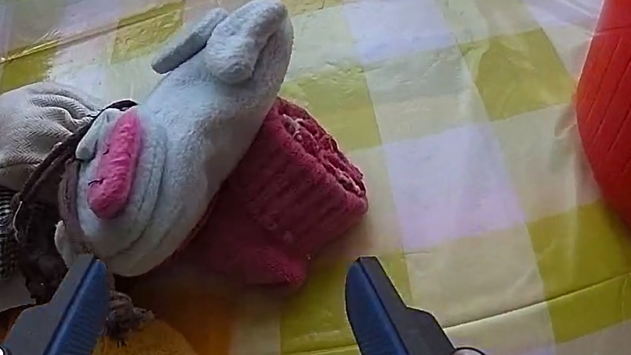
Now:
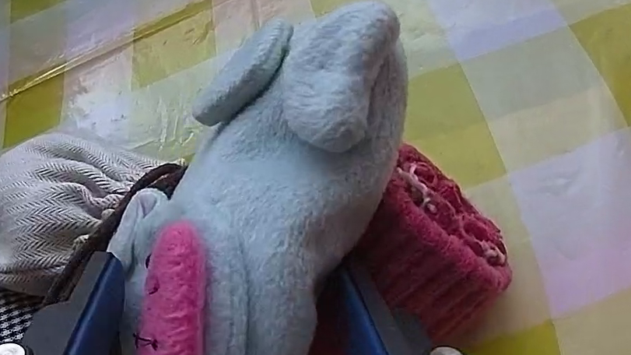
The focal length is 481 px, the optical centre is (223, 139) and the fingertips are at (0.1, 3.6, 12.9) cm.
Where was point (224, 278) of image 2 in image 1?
[151, 147]
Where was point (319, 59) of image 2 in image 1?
[232, 29]
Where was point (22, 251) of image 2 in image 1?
[15, 149]
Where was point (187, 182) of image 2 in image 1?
[139, 104]
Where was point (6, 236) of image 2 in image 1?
[3, 140]
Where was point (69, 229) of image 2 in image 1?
[52, 136]
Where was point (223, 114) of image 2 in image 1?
[171, 65]
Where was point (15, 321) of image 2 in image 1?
out of view
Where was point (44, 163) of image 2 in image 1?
[37, 96]
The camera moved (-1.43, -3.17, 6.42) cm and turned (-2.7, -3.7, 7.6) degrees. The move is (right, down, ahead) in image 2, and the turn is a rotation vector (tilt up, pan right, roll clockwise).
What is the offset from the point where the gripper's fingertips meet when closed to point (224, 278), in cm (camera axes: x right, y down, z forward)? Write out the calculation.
Same point in image 1: (151, 147)
Lens distortion: small
Corrected for the turn = (151, 147) rotated by (2.7, 3.7, -7.6) degrees = (183, 132)
Disparity in y = 132 - 278 = -146 px
Pixels from centre = 132 - 139 = -7 px
Depth = (focal length × move down - pixels from centre × move ahead) / disparity = (481 × (-3.17) - (-7) × 6.42) / (-146) = (-1524.77 - (-44.94)) / (-146) = -1479.83 / (-146) = 10.1 cm
Right of the camera = (x - centre x) × depth / focal length = (224 - 223) × 10.1 / 481 = 0.0 cm
Down from the camera = (y - centre y) × depth / focal length = (278 - 139) × 10.1 / 481 = 2.9 cm
Offset = (right, down, depth) - fingertips = (0.0, 2.9, 10.1) - (0.1, 3.6, 12.9) = (-0.1, -0.7, -2.8) cm
Between the fingers? maybe
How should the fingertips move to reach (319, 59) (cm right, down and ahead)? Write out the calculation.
Same point in image 1: (232, 29)
Lens distortion: small
Corrected for the turn = (232, 29) rotated by (2.7, 3.7, -7.6) degrees = (247, 2)
Disparity in x = 247 - 319 = -72 px
Pixels from centre = 247 - 223 = 24 px
Depth = (focal length × move right - pixels from centre × move ahead) / disparity = (481 × (-1.43) - 24 × 6.42) / (-72) = (-687.83 - 154.08) / (-72) = -841.91 / (-72) = 11.7 cm
Right of the camera = (x - centre x) × depth / focal length = (319 - 223) × 11.7 / 481 = 2.3 cm
Down from the camera = (y - centre y) × depth / focal length = (59 - 139) × 11.7 / 481 = -1.9 cm
Offset = (right, down, depth) - fingertips = (2.3, -1.9, 11.7) - (0.1, 3.6, 12.9) = (2.2, -5.5, -1.2) cm
Between the fingers? no
